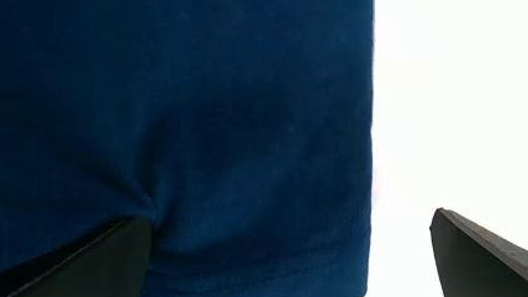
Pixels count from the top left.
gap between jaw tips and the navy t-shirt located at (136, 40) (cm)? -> 6.6
